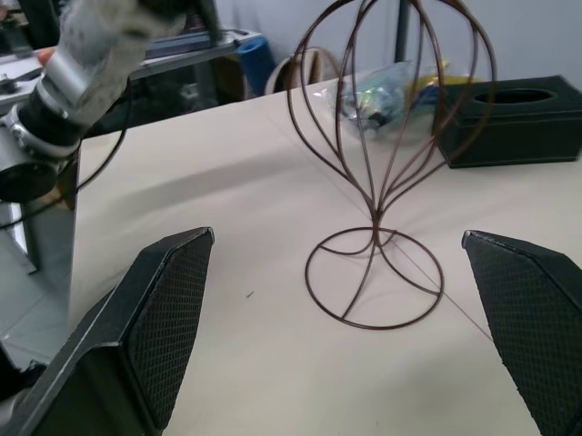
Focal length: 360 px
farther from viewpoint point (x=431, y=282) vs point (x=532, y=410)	point (x=431, y=282)
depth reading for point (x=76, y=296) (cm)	40.0
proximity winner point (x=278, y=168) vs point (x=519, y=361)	point (x=519, y=361)
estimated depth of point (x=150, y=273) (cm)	6.9
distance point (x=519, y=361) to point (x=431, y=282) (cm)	31.1
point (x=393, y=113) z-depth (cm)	60.8
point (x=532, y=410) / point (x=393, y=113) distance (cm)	59.2
